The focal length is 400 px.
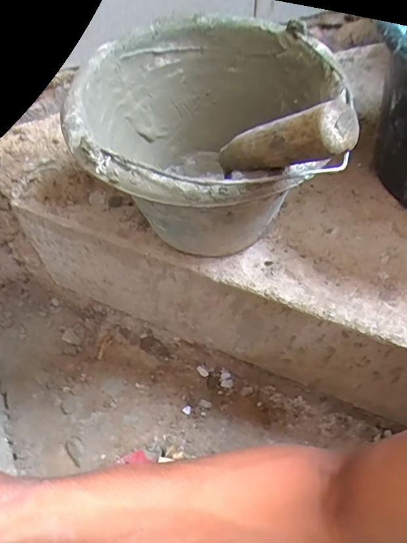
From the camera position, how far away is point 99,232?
19.12 inches

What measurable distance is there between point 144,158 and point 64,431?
1.319 feet

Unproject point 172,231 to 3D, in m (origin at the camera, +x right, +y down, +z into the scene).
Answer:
(-0.032, -0.041, 0.416)

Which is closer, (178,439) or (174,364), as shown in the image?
(178,439)

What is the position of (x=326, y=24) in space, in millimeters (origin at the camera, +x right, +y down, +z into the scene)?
(273, -549, 891)

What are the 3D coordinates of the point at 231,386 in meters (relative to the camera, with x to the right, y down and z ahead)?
(0.042, 0.175, 0.610)

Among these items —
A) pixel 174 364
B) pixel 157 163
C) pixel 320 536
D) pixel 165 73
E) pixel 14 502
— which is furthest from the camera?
pixel 174 364

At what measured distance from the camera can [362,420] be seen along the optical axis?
56.9 cm

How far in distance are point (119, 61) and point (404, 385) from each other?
1.547ft

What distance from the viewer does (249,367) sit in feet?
2.00

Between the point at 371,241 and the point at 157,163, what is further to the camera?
the point at 157,163

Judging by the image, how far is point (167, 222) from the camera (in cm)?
39.7

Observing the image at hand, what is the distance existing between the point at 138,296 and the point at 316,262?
258 millimetres

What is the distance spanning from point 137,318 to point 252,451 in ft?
1.22

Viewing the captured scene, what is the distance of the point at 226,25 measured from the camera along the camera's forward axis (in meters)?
0.43

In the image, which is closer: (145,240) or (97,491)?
(97,491)

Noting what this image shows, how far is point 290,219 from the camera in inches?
19.24

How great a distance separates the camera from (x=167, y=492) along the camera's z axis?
0.29 metres

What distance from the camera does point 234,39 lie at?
1.435 ft

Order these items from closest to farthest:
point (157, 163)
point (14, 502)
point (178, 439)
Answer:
point (14, 502)
point (157, 163)
point (178, 439)

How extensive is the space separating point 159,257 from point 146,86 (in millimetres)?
194

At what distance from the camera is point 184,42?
443mm

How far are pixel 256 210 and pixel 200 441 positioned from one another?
14.12 inches
